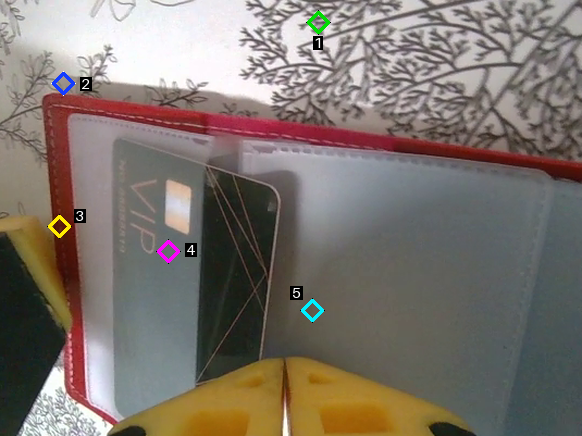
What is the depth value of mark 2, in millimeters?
123 mm

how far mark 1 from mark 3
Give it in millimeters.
99 mm

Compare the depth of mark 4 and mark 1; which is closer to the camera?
mark 1

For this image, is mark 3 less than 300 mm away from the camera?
yep

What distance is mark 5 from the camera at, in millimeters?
95 mm

